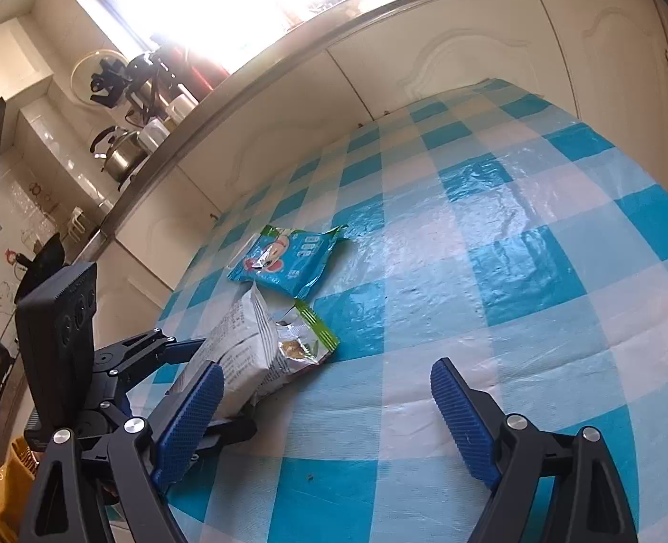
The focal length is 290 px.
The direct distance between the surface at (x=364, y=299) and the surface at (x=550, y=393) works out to 0.124 m.
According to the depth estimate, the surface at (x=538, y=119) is 0.214 m from the camera.
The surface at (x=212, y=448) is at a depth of 0.124 m.
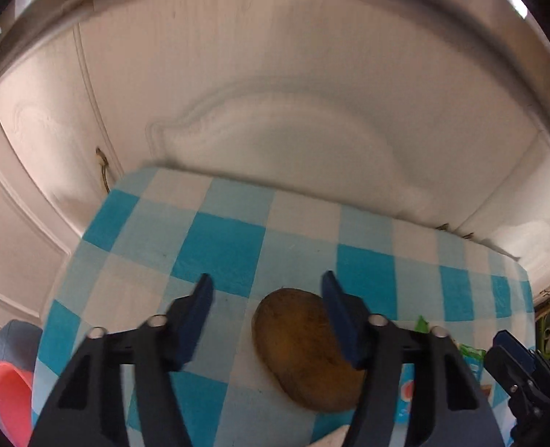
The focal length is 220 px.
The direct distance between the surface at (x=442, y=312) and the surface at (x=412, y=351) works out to 0.139 m.
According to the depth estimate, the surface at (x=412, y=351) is 0.064 m from the camera.
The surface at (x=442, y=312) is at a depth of 0.152 m.
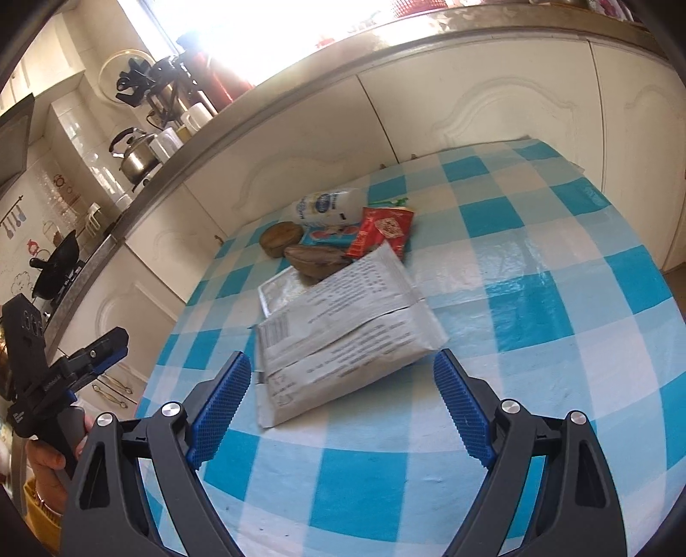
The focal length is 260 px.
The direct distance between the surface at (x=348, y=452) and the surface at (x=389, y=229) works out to 0.189 m.
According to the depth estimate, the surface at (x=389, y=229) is 0.240 m from the camera.
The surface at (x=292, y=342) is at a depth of 0.188 m.
